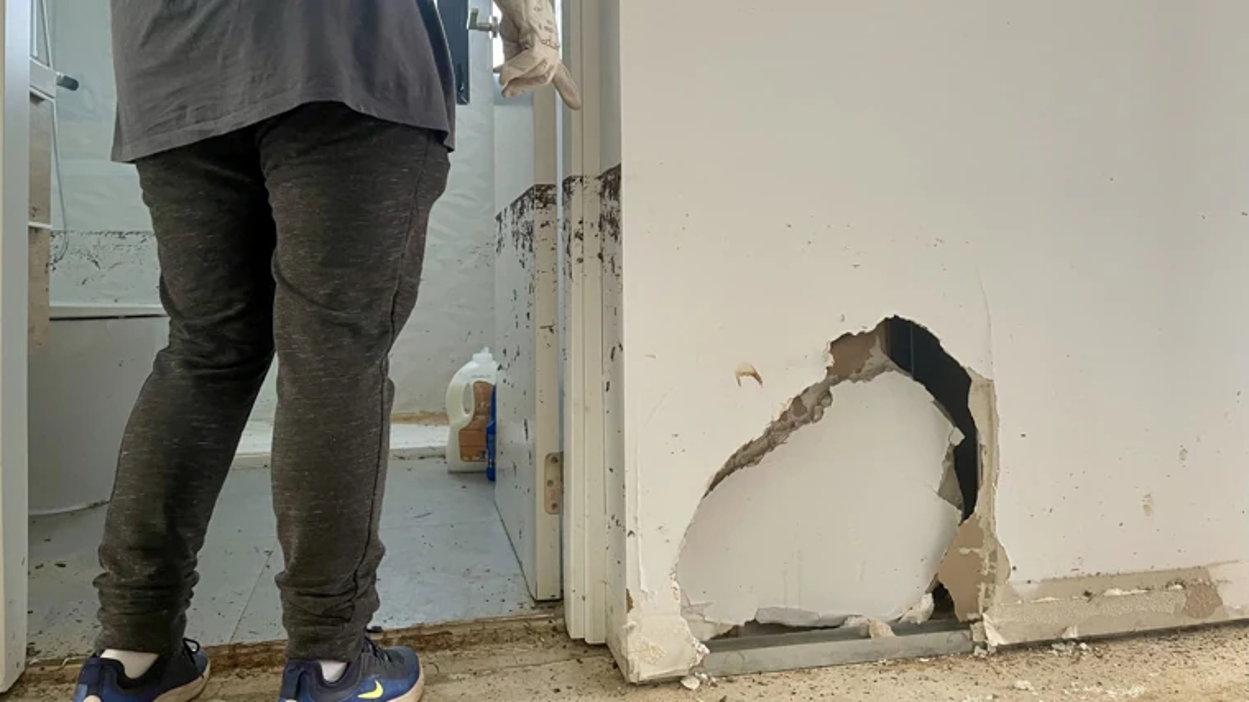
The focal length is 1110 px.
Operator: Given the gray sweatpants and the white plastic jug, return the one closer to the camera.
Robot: gray sweatpants
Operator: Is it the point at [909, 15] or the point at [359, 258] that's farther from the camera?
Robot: point at [909, 15]
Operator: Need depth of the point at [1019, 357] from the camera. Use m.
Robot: 1.63
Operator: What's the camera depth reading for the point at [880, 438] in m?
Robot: 1.67
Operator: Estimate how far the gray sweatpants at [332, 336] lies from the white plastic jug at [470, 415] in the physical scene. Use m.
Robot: 1.55
